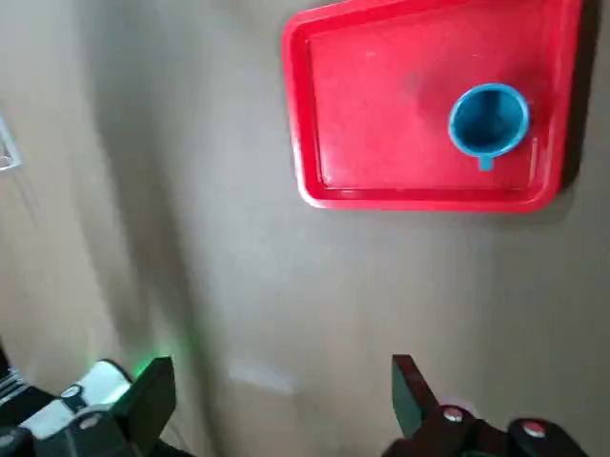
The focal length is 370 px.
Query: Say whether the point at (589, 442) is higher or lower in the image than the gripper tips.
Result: The point at (589, 442) is lower in the image.
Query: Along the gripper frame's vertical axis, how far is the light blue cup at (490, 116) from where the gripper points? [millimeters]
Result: You'd move 156 mm up.
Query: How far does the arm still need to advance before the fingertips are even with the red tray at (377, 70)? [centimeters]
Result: Something like 35.2 cm.
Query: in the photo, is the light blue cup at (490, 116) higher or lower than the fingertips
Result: The light blue cup at (490, 116) is higher in the photo.
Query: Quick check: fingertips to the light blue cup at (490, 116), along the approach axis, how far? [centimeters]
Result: 30.3 cm forward.
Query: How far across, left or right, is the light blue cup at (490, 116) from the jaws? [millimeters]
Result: That's 227 mm to the right.
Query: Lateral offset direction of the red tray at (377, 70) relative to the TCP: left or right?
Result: It's right for the red tray at (377, 70).
